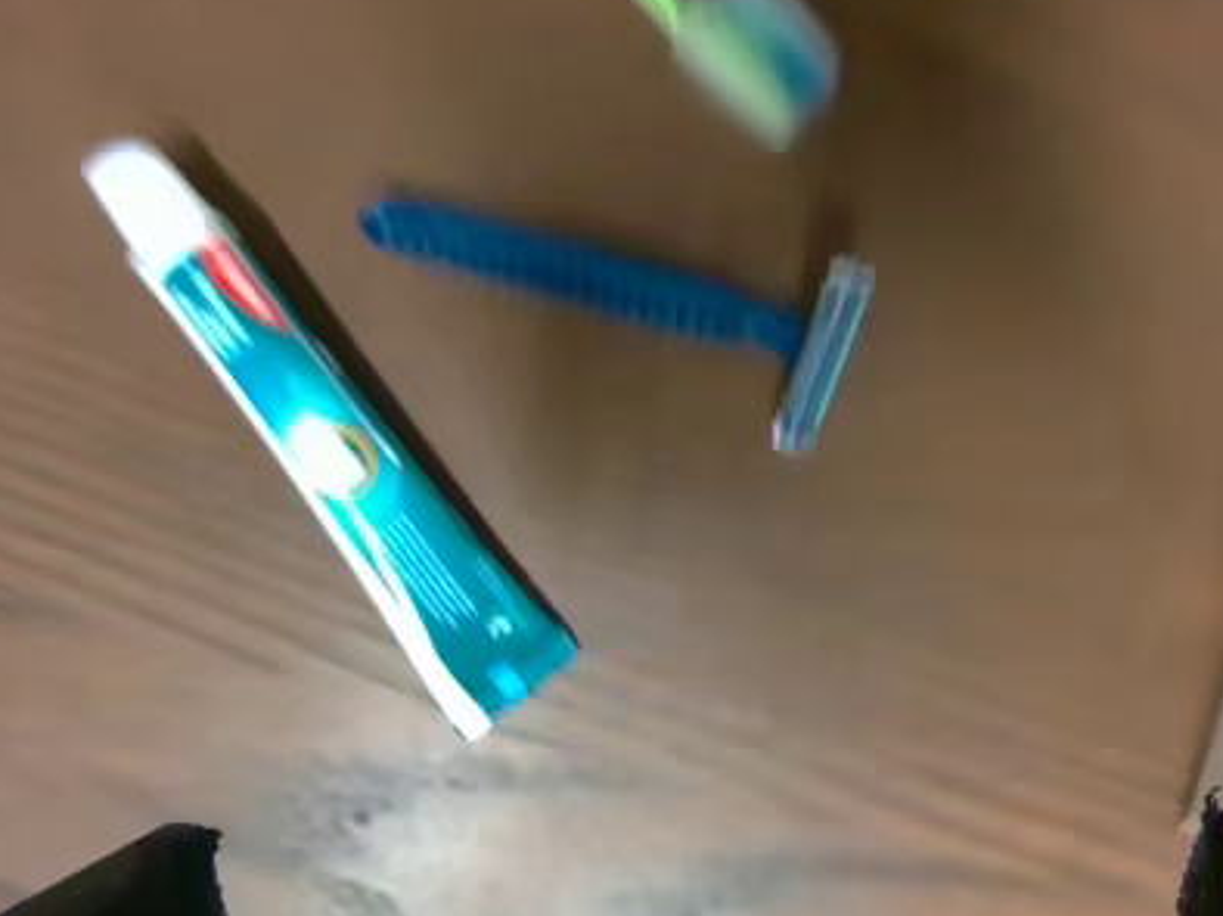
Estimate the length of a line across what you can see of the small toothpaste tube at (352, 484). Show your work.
Real size ≈ 15.1 cm
Opposite edges: (87, 162), (527, 697)
Size in the image = √((527 − 87)² + (697 − 162)²) = 693 px
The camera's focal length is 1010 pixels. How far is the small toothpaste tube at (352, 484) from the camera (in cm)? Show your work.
Distance = focal length × real size / size in the image = 1010 × 15.1 / 693 = 22.0 cm
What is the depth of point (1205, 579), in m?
0.254
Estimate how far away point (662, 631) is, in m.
0.244
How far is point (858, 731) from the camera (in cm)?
24.9
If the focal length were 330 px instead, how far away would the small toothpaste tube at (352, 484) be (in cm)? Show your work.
Distance = focal length × real size / size in the image = 330 × 15.1 / 693 = 7.2 cm
